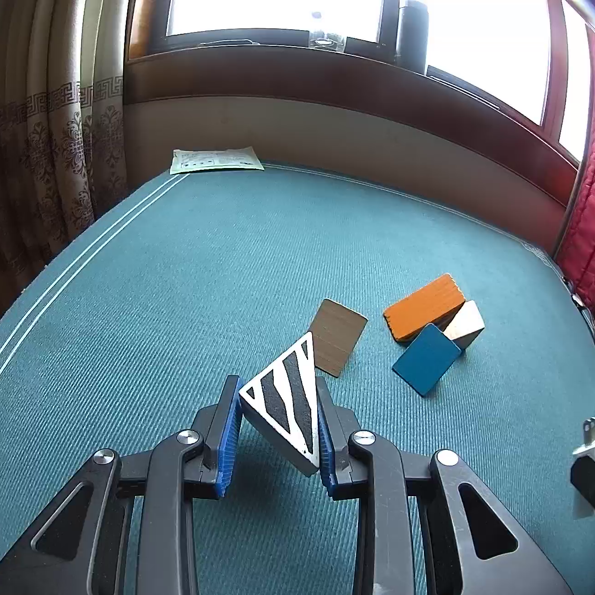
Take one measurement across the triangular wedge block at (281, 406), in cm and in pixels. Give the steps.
Real size ~ 2.7 cm
Endpoints: (244, 410), (317, 403)
Size in the image = sqrt((317 - 244)**2 + (410 - 403)**2) = 73 px
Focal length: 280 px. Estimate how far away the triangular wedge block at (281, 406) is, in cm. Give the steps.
Distance = focal length * real size / size in the image = 280 * 2.7 / 73 = 10.4 cm
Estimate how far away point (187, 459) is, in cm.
7.2
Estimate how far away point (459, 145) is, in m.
0.388
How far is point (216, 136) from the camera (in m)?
0.476
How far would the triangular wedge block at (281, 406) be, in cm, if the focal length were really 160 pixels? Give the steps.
Distance = focal length * real size / size in the image = 160 * 2.7 / 73 = 5.9 cm
